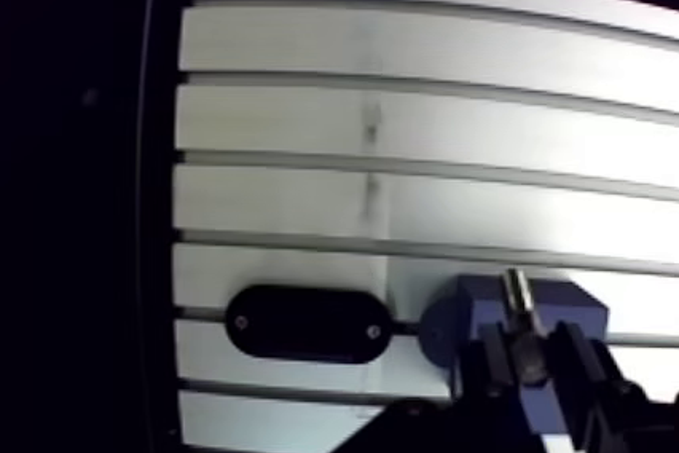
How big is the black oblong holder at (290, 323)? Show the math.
Actual span: about 10.4 cm
Edge pixels: (225, 318), (392, 330)
Span in pixels = sqrt((392 - 225)^2 + (330 - 318)^2) = 167 px
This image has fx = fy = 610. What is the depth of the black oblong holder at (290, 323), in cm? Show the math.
Depth = focal length * actual span / span in pixels = 610 * 10.4 / 167 = 38.0 cm
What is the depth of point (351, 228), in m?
0.368
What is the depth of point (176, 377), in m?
0.383
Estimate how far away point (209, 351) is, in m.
0.381
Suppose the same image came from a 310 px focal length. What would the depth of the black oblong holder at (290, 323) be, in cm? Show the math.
Depth = focal length * actual span / span in pixels = 310 * 10.4 / 167 = 19.3 cm
